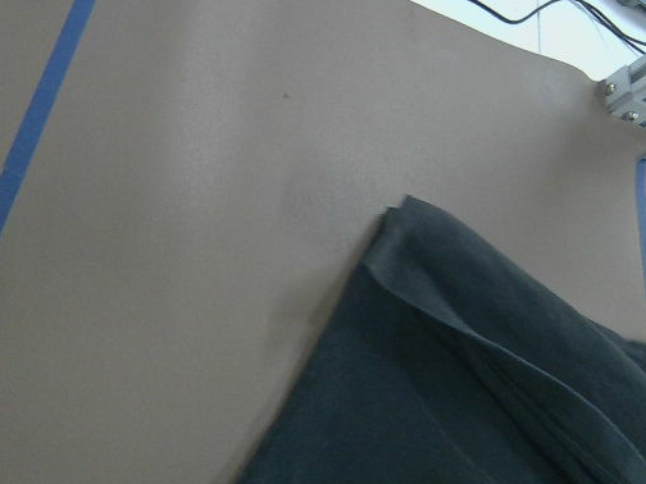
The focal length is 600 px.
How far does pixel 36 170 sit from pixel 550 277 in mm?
303

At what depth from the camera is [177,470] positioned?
0.259 m

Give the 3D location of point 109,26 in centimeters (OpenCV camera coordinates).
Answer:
(-11.6, -11.7, 31.6)

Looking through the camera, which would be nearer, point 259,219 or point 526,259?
point 259,219

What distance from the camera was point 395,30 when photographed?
40.2cm

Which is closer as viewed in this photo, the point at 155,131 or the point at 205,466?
the point at 205,466

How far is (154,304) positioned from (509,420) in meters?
0.201

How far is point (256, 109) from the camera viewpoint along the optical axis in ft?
1.104

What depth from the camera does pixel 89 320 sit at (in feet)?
0.867

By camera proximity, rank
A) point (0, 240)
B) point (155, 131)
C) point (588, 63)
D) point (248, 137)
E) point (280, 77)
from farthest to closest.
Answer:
1. point (588, 63)
2. point (280, 77)
3. point (248, 137)
4. point (155, 131)
5. point (0, 240)

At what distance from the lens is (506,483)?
1.055 feet

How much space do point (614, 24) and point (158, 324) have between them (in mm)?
665

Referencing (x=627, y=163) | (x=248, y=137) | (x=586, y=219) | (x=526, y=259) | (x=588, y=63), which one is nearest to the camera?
(x=248, y=137)

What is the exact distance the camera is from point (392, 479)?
0.973 ft

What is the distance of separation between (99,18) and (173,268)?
145 millimetres

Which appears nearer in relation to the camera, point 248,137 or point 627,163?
point 248,137

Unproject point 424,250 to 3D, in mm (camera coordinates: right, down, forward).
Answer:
(58, 5, 344)

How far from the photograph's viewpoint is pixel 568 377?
356 mm

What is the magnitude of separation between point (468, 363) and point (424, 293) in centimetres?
4.4

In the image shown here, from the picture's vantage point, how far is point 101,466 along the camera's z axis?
0.248 meters

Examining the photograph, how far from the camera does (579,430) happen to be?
33.8cm

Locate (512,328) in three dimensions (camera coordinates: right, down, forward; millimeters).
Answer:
(110, 50, 354)

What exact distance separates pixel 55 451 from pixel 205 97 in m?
0.190
